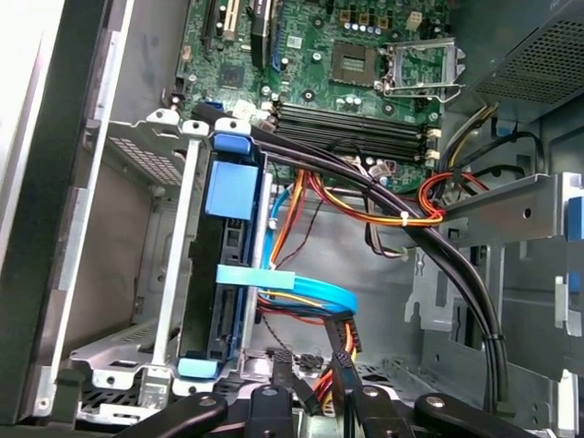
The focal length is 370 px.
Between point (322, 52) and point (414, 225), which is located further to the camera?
point (322, 52)

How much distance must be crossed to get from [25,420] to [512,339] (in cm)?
24.2

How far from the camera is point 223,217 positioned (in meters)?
0.174

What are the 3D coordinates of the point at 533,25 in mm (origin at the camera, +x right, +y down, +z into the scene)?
(158, -126, 237)

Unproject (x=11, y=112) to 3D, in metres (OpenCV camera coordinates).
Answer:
(-0.254, -0.097, 0.327)

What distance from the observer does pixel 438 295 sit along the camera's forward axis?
0.274m

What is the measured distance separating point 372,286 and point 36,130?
0.274 meters

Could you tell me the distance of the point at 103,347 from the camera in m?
0.186

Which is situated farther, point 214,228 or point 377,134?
point 377,134

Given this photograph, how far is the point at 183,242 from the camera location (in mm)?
175

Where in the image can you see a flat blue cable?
(301,284)

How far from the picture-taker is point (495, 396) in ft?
0.610

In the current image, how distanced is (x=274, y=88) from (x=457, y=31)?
0.181 m

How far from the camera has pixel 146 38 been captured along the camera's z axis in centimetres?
25.7

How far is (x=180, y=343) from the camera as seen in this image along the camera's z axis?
16.6 cm

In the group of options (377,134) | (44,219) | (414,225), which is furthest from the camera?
(377,134)

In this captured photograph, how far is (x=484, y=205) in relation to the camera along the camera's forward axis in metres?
0.251

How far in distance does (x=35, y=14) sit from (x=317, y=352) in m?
0.405
